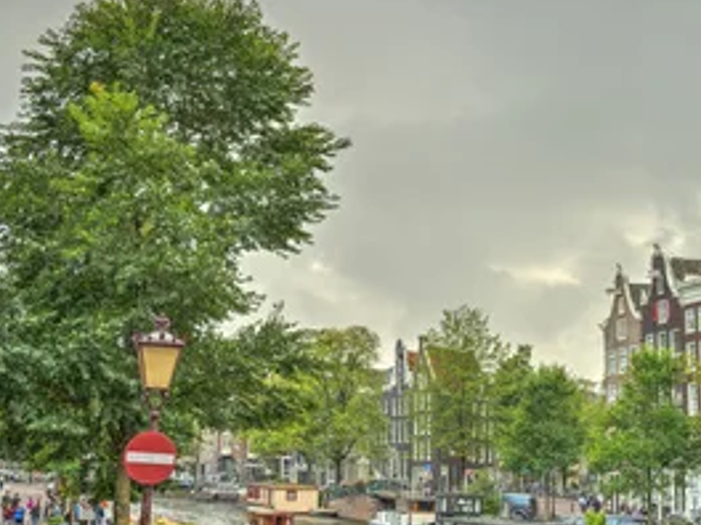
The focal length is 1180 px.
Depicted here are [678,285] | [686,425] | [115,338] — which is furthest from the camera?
[678,285]

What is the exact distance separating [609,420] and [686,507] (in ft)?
37.9

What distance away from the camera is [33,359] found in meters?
23.2

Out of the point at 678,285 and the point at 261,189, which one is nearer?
the point at 261,189

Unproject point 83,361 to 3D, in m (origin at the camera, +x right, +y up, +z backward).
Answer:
(-5.19, -1.94, -23.34)

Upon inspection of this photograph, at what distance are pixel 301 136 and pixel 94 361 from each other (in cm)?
991

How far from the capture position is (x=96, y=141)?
2470 centimetres

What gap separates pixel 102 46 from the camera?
29.8 meters

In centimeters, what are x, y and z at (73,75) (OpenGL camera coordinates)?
(-693, 470, -2987)

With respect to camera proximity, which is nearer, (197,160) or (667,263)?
(197,160)

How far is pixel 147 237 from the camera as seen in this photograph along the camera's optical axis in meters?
24.8

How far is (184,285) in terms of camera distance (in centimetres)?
2414

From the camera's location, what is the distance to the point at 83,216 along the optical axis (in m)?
25.1

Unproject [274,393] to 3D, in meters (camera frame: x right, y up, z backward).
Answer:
(-1.88, -3.29, -29.71)

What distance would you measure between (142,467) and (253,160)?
15685mm

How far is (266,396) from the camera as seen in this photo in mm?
29489

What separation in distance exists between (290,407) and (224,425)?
183 cm

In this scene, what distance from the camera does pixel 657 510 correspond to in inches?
2966

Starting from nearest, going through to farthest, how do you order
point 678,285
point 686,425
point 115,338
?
point 115,338 < point 686,425 < point 678,285

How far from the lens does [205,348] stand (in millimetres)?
27094

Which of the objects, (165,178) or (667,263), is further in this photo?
(667,263)

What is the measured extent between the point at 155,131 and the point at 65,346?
197 inches

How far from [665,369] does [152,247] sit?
153ft
